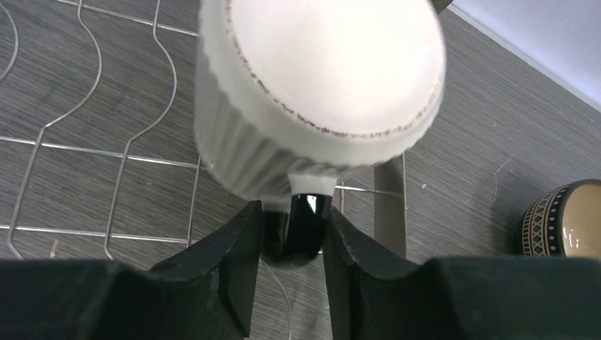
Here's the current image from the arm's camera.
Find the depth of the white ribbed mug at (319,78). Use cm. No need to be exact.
About 9 cm from the camera.

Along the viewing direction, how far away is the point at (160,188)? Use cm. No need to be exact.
I'd estimate 20 cm.

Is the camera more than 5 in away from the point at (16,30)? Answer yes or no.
Yes.

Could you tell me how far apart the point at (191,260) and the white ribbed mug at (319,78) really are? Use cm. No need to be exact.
Approximately 6 cm.

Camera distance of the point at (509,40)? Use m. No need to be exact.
I'd say 0.37 m.

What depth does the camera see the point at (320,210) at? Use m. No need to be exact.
That's 0.12 m.

